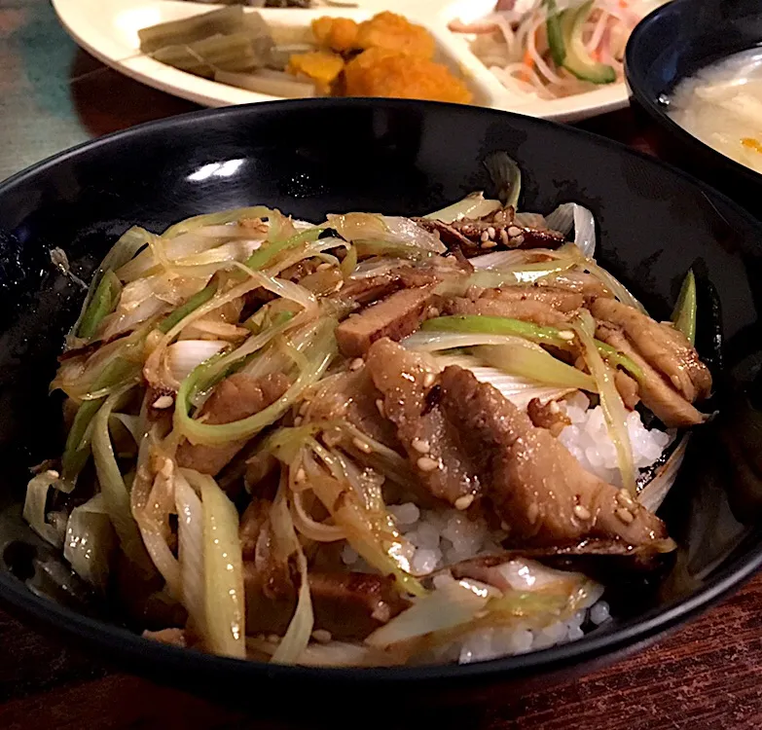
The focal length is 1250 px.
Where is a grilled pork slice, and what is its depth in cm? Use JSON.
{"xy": [537, 473], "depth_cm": 26.4}
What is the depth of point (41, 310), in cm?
32.5
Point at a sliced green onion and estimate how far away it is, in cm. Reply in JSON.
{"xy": [527, 334], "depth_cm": 29.4}
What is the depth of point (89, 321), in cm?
32.2
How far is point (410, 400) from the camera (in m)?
0.271
